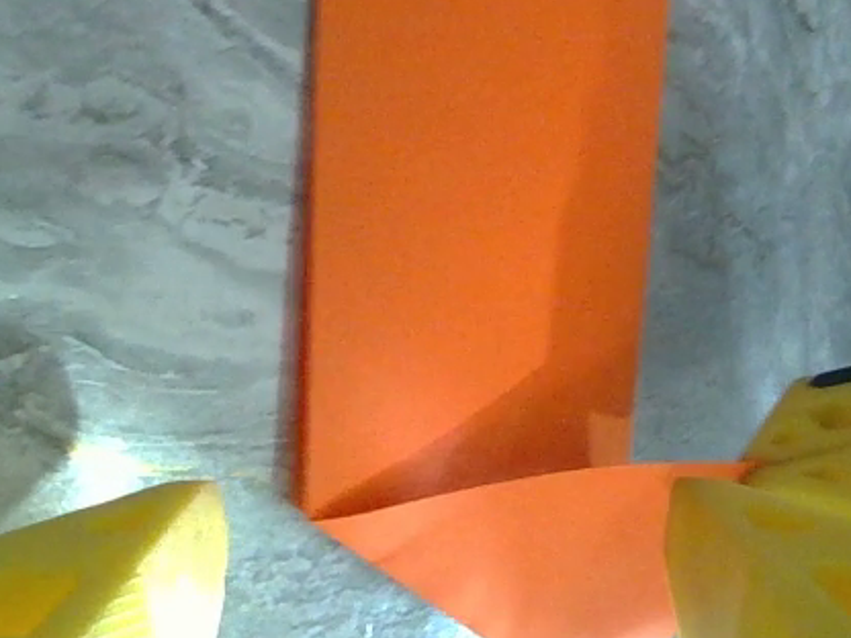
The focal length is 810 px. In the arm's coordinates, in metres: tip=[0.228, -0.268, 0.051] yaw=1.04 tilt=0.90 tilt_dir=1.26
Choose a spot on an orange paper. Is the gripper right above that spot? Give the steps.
Orange paper: at (491, 17)
Spot straight below the gripper: (241, 422)
Gap right in the picture: about 0.055 m
Gap up in the picture: about 0.055 m
Picture right, in the arm's axes = (cos(yaw), sin(yaw)) = (cos(1.04), sin(1.04)) = (0.506, 0.862)
Picture up, in the arm's axes = (-sin(yaw), cos(yaw)) = (-0.862, 0.506)
Move = gap right * picture right + gap up * picture up = 0.055 * (0.506, 0.862) + 0.055 * (-0.862, 0.506) = (-0.020, 0.075) m
Goal = tip + move = (0.228, -0.268) + (-0.020, 0.075) = (0.208, -0.193) m
Distance to move = sqrt((-0.020)^2 + 0.075^2) = 0.078 m
Lined up (within 0.02 m)? 0.078 >= 0.02, so no
